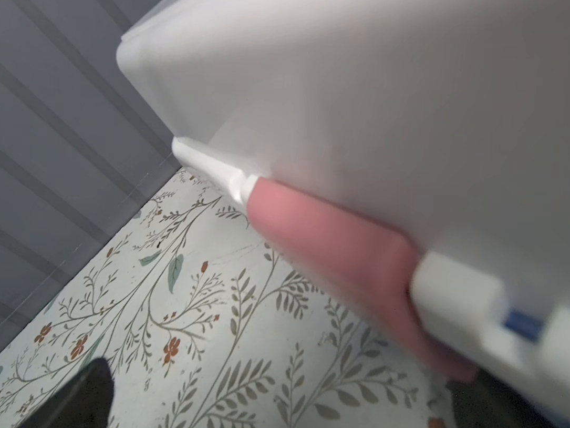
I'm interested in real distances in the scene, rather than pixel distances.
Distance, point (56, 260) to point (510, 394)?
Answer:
Around 42.9 cm, point to point.
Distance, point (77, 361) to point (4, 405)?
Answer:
Around 8.0 cm, point to point.
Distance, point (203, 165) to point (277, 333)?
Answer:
Around 8.7 cm, point to point.
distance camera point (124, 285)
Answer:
It's about 28.7 cm away.
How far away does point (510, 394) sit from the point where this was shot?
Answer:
Point (510, 394) sits about 8.1 cm away.
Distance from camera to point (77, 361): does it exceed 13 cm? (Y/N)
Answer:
Y.
